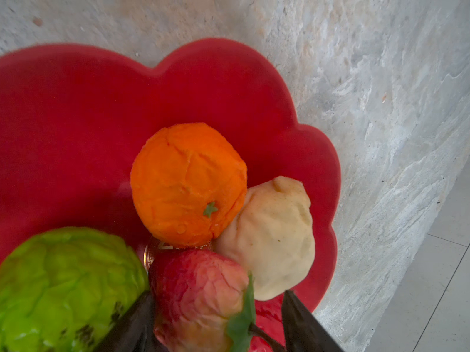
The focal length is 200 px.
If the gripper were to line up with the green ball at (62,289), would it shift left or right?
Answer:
left
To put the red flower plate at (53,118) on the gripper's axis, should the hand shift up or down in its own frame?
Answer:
up
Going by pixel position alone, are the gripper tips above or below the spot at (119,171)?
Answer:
below
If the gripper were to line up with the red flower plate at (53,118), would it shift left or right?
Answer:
left
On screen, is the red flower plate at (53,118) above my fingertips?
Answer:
yes
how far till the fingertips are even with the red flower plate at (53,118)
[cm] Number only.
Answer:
2.8
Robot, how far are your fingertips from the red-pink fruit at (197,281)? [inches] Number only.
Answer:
0.6
